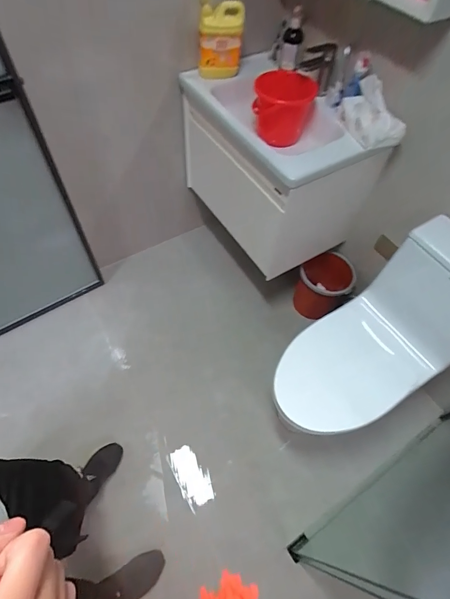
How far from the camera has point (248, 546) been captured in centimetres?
122.3

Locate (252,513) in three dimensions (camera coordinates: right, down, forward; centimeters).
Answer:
(10.3, 80.4, 128.9)

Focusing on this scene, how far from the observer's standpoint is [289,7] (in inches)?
52.07

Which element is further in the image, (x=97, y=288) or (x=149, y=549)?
(x=97, y=288)

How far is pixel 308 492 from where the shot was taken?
134.7 cm

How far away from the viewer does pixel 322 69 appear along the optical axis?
118.6 centimetres

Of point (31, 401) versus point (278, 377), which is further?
point (31, 401)

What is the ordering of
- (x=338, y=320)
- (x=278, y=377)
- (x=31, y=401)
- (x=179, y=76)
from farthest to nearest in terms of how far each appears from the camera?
1. (x=31, y=401)
2. (x=179, y=76)
3. (x=338, y=320)
4. (x=278, y=377)

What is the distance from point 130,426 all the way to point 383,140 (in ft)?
5.062

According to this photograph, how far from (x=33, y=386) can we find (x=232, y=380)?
0.935 metres

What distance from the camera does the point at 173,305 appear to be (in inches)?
71.43

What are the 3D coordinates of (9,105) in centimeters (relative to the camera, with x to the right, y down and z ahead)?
(-71.7, -64.6, 114.2)

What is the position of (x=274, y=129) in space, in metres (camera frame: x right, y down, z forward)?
(0.178, -0.611, 1.230)

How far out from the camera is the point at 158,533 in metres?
1.223

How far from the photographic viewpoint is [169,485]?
133.9 cm

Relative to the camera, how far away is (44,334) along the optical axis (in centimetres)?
166.7

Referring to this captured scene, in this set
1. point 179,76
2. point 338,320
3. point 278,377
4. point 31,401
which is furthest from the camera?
point 31,401

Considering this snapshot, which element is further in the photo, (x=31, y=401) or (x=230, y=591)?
(x=31, y=401)

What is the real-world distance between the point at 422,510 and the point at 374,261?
1017 mm

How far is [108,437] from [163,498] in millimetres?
443

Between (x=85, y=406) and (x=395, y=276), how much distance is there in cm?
145.4

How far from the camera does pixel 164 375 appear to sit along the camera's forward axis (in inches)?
66.93

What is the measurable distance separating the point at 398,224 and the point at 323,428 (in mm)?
946
